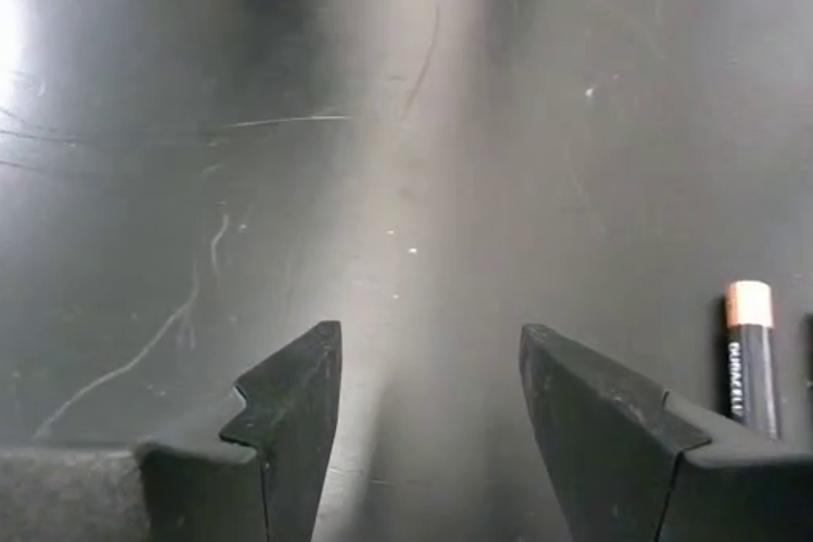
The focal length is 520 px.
What two moves in the plane perpendicular to the gripper's axis would put the TCP in line with the dark batteries near [753, 367]? 9.1 centimeters to the right and 2.0 centimeters down.
How far must you still advance to be level with the dark batteries near [753, 367]? 2.7 centimeters.
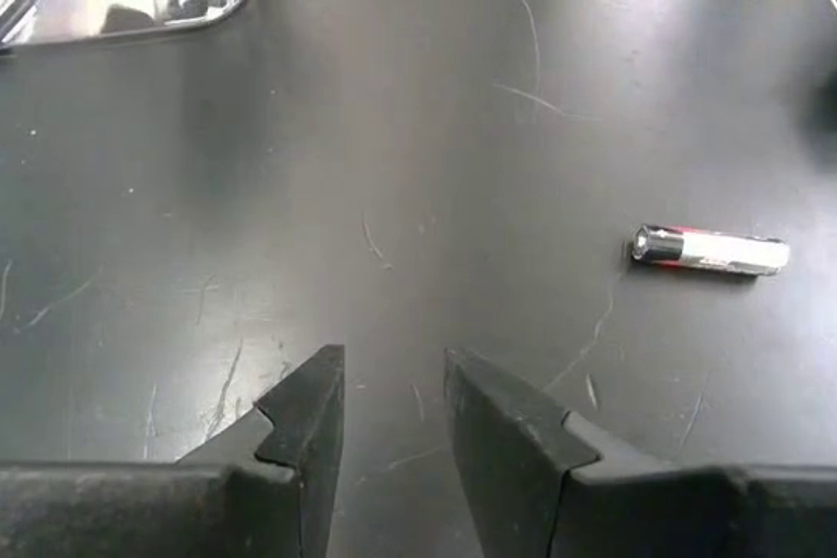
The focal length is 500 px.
What two moves in the plane perpendicular to the gripper's axis would put the TCP in line with the loose battery? 13.0 centimeters to the right and 0.2 centimeters up.
How far must you still advance to be level with the loose battery? 9.0 centimeters.
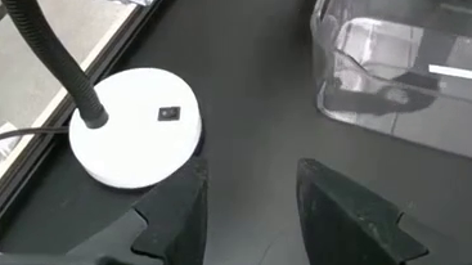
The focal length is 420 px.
How far must you still advance to be level with the white battery near [453, 71]? 33.1 centimeters.
